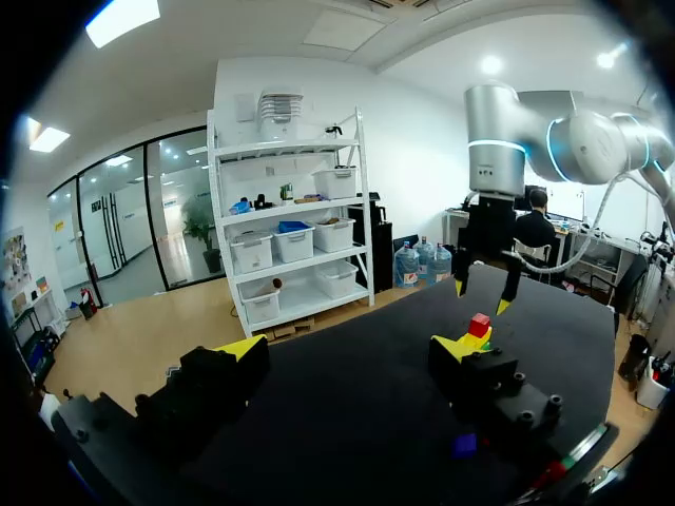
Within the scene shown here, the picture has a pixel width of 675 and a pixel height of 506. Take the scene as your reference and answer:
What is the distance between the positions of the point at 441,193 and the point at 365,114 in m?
1.46

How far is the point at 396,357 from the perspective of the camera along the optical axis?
427 millimetres

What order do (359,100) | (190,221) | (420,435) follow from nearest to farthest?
(420,435) → (359,100) → (190,221)

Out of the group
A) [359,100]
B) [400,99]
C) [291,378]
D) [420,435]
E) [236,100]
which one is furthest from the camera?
[400,99]

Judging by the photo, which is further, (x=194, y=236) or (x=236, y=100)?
(x=194, y=236)

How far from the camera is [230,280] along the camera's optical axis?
54.68 inches

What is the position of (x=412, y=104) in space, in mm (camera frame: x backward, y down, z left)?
(-2227, -1924, -821)

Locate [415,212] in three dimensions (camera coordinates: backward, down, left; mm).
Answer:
(-2616, -558, -830)

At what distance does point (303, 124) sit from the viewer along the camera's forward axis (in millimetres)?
1779

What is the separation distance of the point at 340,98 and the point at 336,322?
217.8 cm

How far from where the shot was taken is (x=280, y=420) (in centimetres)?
28.7

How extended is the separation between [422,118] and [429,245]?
1651 mm

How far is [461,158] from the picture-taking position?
9.132ft

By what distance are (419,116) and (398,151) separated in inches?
26.02

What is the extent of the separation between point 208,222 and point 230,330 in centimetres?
172.8

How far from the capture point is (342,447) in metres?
0.24

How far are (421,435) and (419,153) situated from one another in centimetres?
280.4

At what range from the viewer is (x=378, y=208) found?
2.19 meters

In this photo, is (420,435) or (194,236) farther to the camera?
(194,236)

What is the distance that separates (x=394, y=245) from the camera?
2.55 m

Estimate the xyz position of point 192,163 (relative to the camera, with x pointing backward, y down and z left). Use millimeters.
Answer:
(-2308, -1291, 2136)

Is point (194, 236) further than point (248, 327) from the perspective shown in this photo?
Yes

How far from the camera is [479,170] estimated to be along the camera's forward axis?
270mm
